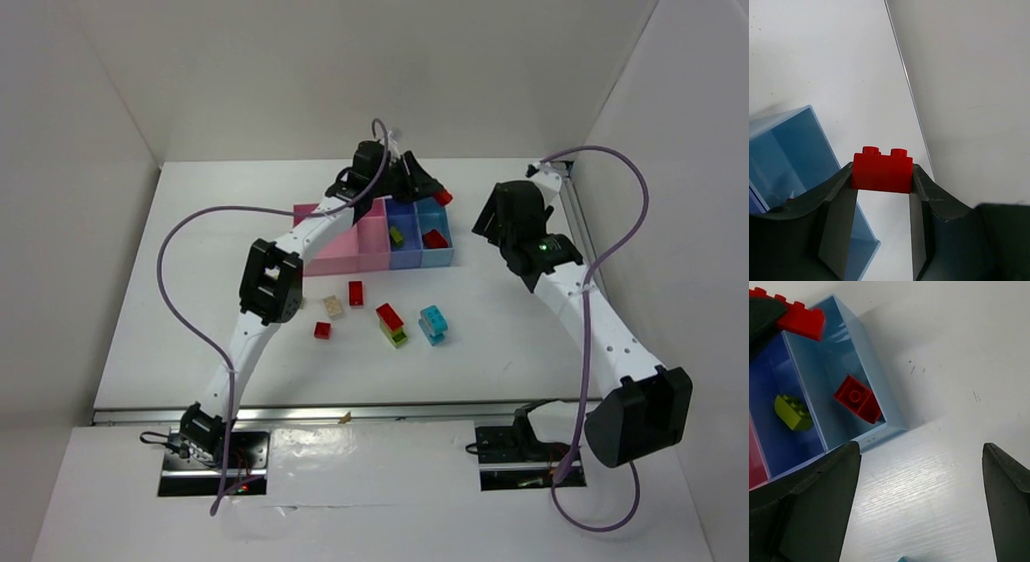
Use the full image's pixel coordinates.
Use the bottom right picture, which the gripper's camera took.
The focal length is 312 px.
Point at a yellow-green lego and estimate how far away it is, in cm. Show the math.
Location: (792, 413)
Edge pixels: (777, 396), (810, 429)
Size in the image = √((810 − 777)² + (429 − 396)²) = 47 px
True size ≈ 5.8 cm
Distance = focal length × true size / size in the image = 312 × 5.8 / 47 = 38.5 cm
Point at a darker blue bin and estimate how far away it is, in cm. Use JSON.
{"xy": [766, 381], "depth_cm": 40.5}
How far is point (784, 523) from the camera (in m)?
0.08
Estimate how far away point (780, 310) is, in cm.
25.4
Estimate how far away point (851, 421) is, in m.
0.39
